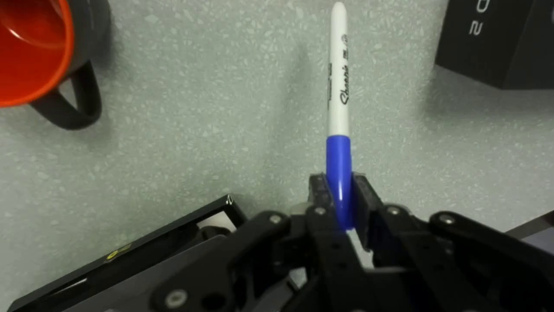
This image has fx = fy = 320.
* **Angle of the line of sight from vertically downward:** 30 degrees
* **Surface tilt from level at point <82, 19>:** 84 degrees
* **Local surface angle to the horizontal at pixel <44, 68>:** 84 degrees
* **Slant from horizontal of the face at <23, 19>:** 18 degrees
